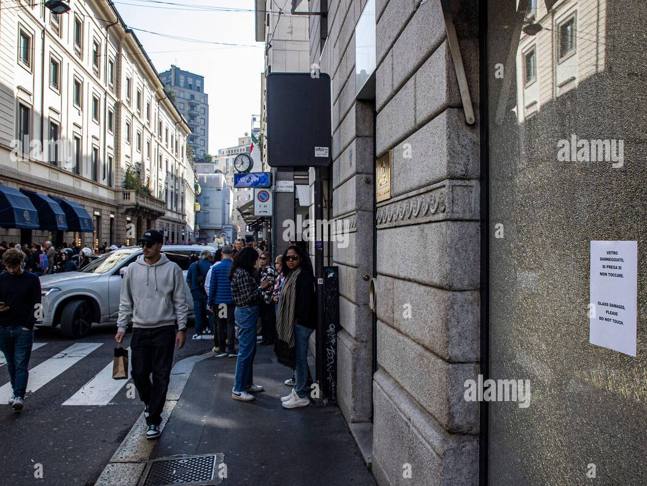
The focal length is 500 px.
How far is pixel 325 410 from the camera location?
578cm

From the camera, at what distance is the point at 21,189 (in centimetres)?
2514

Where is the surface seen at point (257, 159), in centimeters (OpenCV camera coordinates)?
(-366, -457, 2775)

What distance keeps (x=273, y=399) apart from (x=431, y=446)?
146 inches

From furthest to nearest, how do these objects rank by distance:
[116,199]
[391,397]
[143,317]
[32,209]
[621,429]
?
1. [116,199]
2. [32,209]
3. [143,317]
4. [391,397]
5. [621,429]

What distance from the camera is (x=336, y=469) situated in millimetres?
4161

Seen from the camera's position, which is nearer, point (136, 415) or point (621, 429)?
point (621, 429)

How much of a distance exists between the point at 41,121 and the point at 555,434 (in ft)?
105

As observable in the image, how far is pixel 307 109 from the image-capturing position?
657cm

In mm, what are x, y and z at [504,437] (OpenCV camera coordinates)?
(948, 1022, 2616)

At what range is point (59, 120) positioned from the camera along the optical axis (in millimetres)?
30939

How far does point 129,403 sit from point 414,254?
4.54 m

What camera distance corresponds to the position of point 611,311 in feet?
6.19

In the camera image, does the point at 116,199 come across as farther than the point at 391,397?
Yes

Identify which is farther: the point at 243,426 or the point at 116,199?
the point at 116,199

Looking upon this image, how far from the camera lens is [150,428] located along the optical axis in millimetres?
4932

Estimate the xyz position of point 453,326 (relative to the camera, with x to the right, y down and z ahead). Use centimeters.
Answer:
(72, 46, 277)

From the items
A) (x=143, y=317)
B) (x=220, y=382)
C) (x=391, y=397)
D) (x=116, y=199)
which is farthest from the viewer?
(x=116, y=199)

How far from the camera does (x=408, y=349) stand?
3408 millimetres

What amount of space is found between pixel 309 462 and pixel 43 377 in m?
5.03

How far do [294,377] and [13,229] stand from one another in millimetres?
22644

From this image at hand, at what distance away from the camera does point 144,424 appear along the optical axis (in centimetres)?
529

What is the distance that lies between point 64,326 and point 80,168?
27299 mm
